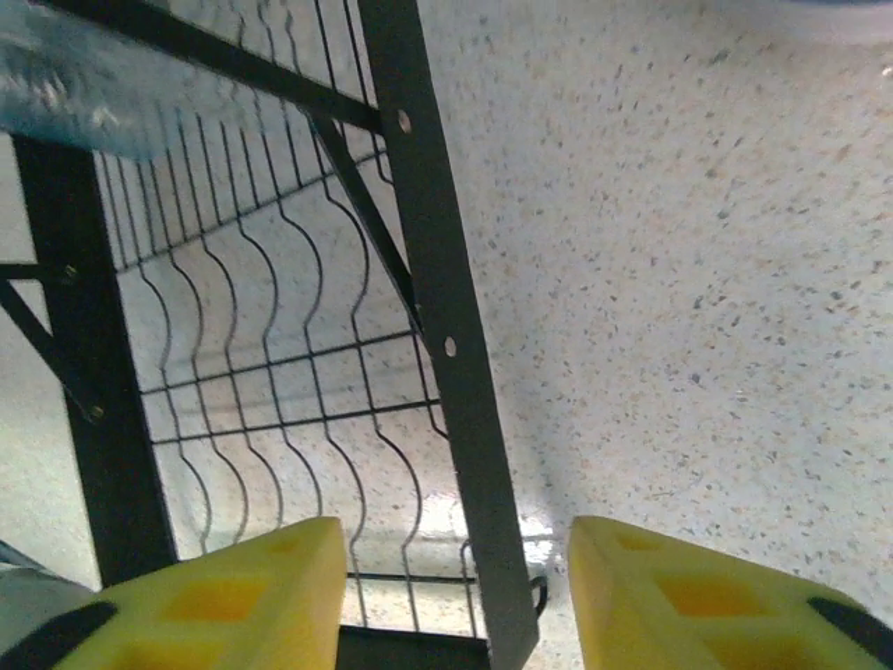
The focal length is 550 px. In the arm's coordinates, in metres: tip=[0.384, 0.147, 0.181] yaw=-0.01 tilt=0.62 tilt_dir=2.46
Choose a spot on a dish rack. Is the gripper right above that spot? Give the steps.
Dish rack: at (265, 349)
Going straight down, the gripper lands at: (643, 385)
Error right in the image ≈ -0.238 m
Error up in the image ≈ 0.006 m
Image right, in the arm's axes = (cos(yaw), sin(yaw)) = (cos(-0.01), sin(-0.01)) = (1.000, -0.010)
Image up, in the arm's axes = (-sin(yaw), cos(yaw)) = (0.010, 1.000)
Move = error right · image right + error up · image up = -0.238 · (1.000, -0.010) + 0.006 · (0.010, 1.000) = (-0.238, 0.008) m
New position = tip + move = (0.384, 0.147) + (-0.238, 0.008) = (0.146, 0.155) m
Length of the move = √((-0.238)² + 0.008²) = 0.238 m
Lined up (within 0.02 m)? 0.238 ≥ 0.02, so no
